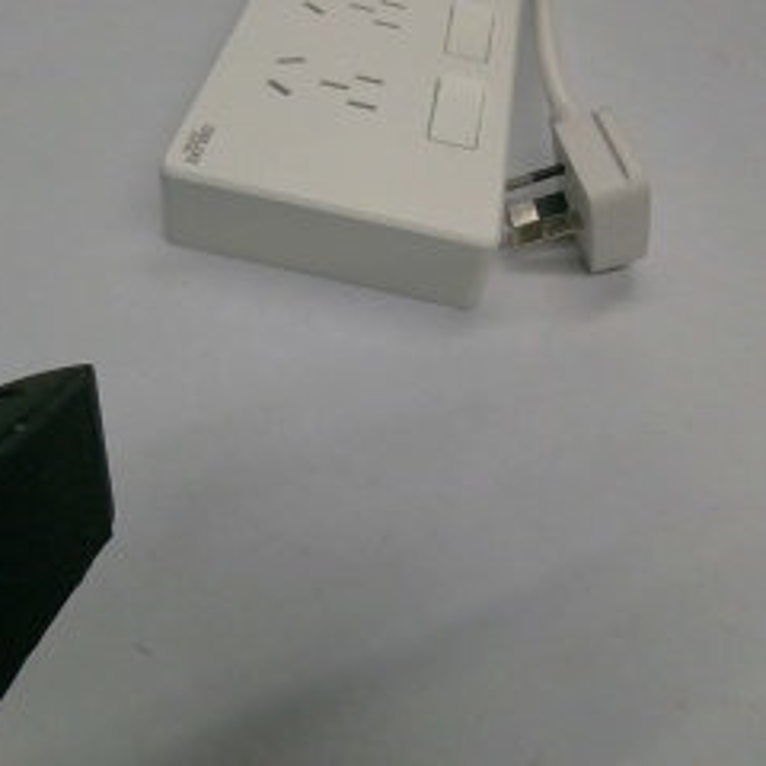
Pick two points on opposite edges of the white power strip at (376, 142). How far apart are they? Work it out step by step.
Actual span: about 8.5 cm
Edge pixels: (183, 126), (504, 154)
Span in the image = sqrt((504 - 183)^2 + (154 - 126)^2) = 322 px
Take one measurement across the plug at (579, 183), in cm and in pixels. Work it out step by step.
Actual span: about 3.4 cm
Edge pixels: (579, 116), (579, 244)
Span in the image = 244 - 116 = 128 px
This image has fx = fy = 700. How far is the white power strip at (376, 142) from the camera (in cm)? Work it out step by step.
Depth = focal length * actual span / span in the image = 700 * 8.5 / 322 = 18.5 cm
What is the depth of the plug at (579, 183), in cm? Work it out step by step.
Depth = focal length * actual span / span in the image = 700 * 3.4 / 128 = 18.6 cm
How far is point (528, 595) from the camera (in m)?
0.149
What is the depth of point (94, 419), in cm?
8.6
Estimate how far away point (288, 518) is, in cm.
15.0
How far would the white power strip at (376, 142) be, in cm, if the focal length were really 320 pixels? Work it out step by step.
Depth = focal length * actual span / span in the image = 320 * 8.5 / 322 = 8.4 cm
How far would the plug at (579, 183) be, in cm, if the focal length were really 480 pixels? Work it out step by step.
Depth = focal length * actual span / span in the image = 480 * 3.4 / 128 = 12.8 cm
